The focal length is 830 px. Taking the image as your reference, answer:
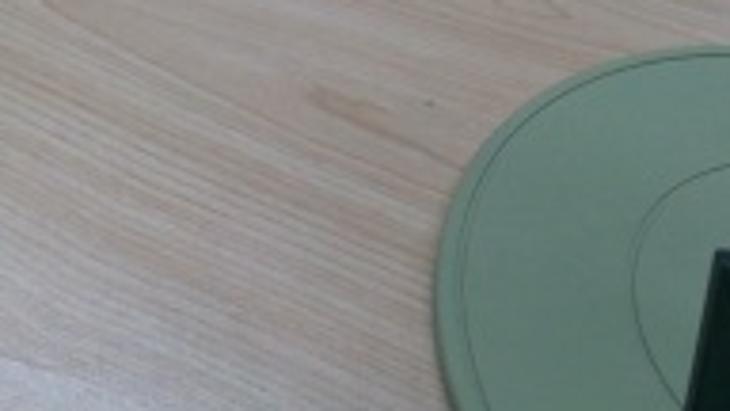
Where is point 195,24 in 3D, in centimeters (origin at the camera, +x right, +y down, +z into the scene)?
(-4.6, -4.9, 22.3)

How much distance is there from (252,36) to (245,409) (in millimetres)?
106

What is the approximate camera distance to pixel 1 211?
182 mm

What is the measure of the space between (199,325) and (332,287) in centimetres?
2.9

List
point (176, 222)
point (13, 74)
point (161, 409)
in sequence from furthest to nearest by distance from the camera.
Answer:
point (13, 74) > point (176, 222) > point (161, 409)

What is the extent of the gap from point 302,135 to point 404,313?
5.4 cm

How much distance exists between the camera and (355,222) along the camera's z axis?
0.19 m

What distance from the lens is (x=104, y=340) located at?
16.5 cm

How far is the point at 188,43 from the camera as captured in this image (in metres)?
0.22

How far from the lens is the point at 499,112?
0.21 meters

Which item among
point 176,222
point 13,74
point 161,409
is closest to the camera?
point 161,409

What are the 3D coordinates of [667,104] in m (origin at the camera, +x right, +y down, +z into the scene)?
(0.071, -0.024, 0.208)

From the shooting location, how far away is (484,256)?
17.7cm

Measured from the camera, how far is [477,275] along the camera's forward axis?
174 mm

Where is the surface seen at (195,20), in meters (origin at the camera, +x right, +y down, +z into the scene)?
(-0.047, -0.050, 0.223)

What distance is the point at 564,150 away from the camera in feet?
0.65

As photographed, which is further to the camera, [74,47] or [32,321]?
[74,47]

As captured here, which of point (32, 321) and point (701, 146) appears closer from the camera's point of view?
point (32, 321)

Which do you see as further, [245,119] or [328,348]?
[245,119]

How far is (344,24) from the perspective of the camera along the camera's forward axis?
0.23m

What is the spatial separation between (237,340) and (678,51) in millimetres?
134

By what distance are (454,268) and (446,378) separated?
25 mm

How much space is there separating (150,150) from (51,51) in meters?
0.05
